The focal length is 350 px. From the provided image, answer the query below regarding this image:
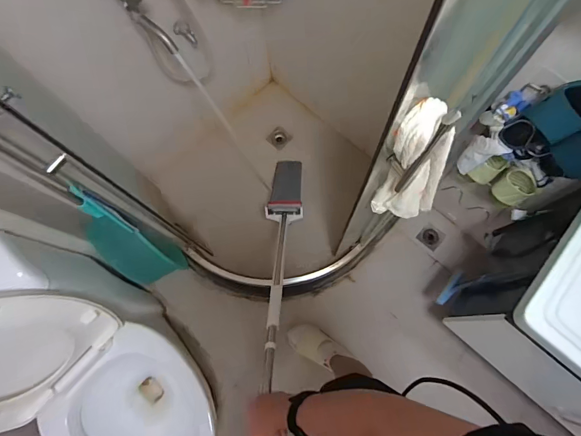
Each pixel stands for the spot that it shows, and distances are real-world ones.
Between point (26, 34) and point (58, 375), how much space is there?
0.922 metres

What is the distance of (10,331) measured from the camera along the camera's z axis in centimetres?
83.8

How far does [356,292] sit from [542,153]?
0.834 m

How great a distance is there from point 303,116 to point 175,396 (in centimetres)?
116.0

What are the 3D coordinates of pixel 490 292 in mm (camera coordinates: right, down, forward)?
(662, 247, 1113)

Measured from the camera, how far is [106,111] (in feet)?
4.012

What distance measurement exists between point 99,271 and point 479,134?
3.987 feet

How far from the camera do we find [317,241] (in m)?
1.463

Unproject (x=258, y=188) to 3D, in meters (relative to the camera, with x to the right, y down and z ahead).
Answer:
(-0.122, -0.121, 1.467)

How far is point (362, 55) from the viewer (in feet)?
3.912

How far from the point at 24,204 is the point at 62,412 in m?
0.586

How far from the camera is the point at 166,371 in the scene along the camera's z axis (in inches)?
50.38

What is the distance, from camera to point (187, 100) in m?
1.291

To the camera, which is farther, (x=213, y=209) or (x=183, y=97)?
(x=213, y=209)

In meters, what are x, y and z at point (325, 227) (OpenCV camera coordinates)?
(0.151, 0.041, 1.446)

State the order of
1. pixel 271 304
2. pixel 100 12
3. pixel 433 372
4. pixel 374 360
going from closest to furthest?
pixel 271 304 → pixel 100 12 → pixel 433 372 → pixel 374 360

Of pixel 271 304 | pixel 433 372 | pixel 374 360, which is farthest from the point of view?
pixel 374 360

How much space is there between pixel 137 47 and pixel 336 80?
0.678m

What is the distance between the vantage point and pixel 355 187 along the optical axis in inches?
56.29

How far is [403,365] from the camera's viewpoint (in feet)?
4.297

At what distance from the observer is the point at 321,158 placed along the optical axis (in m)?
1.521

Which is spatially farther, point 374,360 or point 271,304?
point 374,360

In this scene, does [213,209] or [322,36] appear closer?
[322,36]
